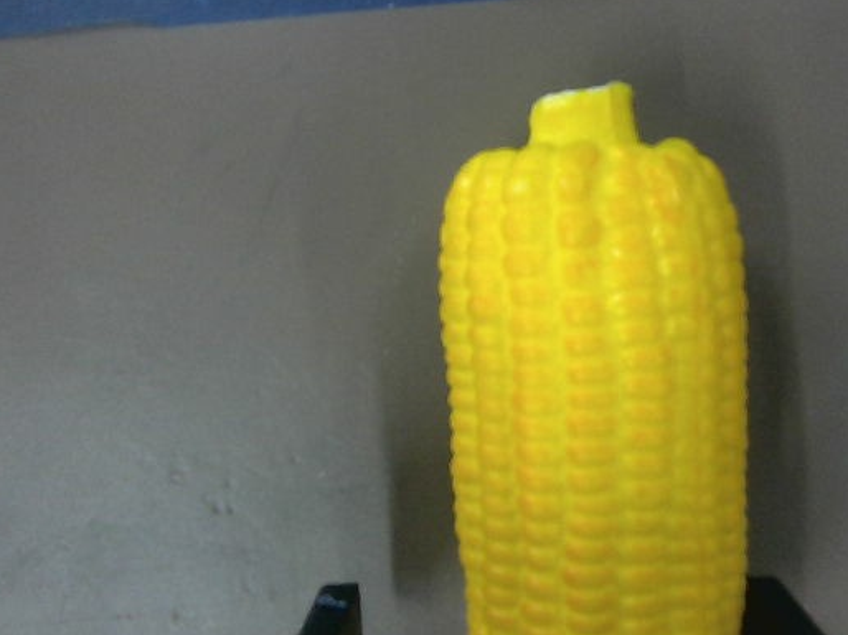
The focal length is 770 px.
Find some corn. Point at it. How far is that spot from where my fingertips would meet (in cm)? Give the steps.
Where the fingertips would meet: pixel (547, 611), depth ≈ 16.0 cm
Corn: pixel (594, 304), depth ≈ 11.0 cm
Forward = object depth − fingertip depth = 11.0 − 16.0 = -5.0 cm
Right of the fingertips ≈ 0.3 cm
Down from the fingertips ≈ -6.2 cm
Distance = √(forward² + right² + down²) = √((-5.0)² + 0.3² + (-6.2)²) = 8.0 cm
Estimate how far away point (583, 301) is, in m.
0.110
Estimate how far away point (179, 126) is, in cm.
15.0
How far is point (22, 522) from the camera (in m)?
0.159
